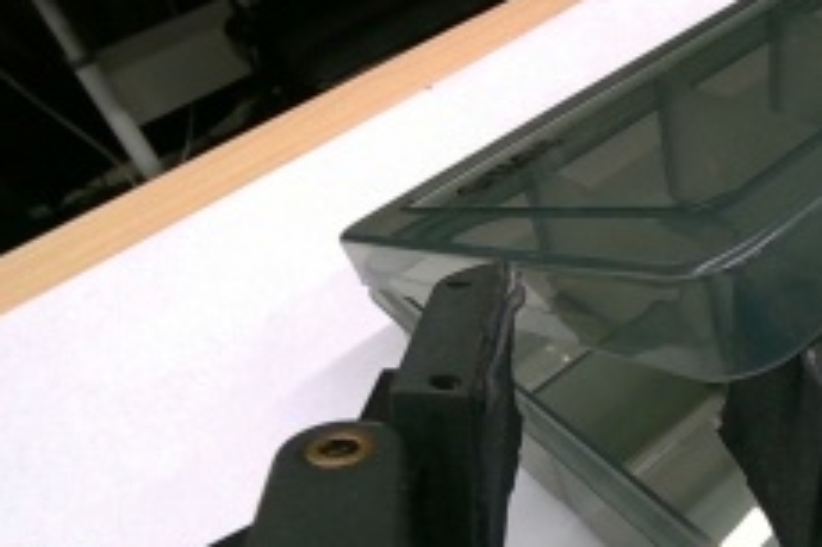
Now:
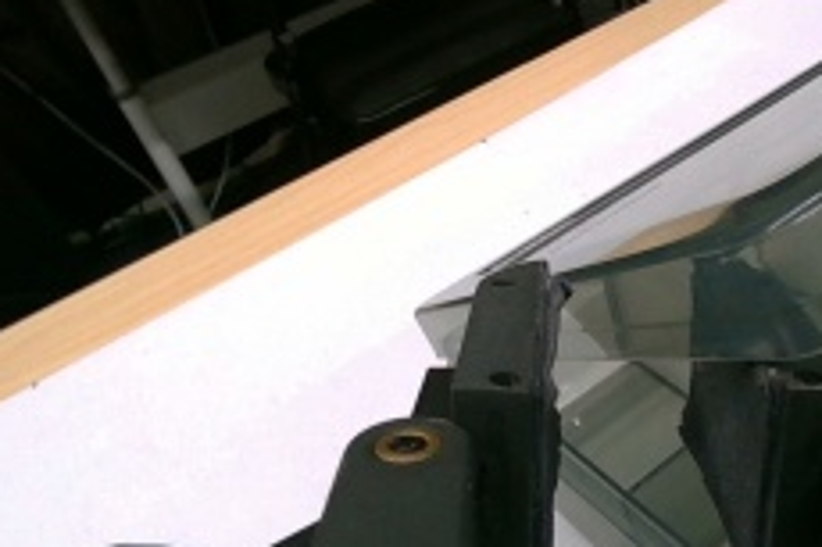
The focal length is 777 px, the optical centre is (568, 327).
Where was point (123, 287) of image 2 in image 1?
[66, 241]
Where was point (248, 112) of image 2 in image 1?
[210, 81]
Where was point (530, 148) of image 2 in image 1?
[473, 94]
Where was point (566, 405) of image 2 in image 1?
hidden
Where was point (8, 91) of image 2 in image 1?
out of view
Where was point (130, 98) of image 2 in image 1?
[86, 66]
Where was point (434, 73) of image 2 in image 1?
[396, 37]
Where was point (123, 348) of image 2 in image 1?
[61, 295]
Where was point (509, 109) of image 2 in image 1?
[458, 60]
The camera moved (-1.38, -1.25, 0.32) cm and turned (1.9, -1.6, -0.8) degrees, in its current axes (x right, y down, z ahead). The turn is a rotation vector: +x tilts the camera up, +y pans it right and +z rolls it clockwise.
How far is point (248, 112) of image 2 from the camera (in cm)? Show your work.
Same point in image 1: (210, 81)
Lens distortion: small
With the camera's turn undone = (210, 81) rotated by (-1.9, 1.6, 0.8) degrees = (243, 107)
Disparity in x = 243 - 248 = -5 px, too small to triangulate
Depth ≈ 146.7 cm
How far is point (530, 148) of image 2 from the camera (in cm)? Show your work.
Same point in image 1: (473, 94)
Lens distortion: small
With the camera's turn undone = (473, 94) rotated by (-1.9, 1.6, 0.8) degrees = (499, 121)
Disparity in x = 499 - 530 = -31 px
Pixels from centre = 499 - 568 = -69 px
Depth = (focal length × move right - pixels from centre × move ahead) / disparity = (777 × (-1.38) - (-69) × 0.32) / (-31) = (-1072.26 - (-22.08)) / (-31) = -1050.18 / (-31) = 33.9 cm
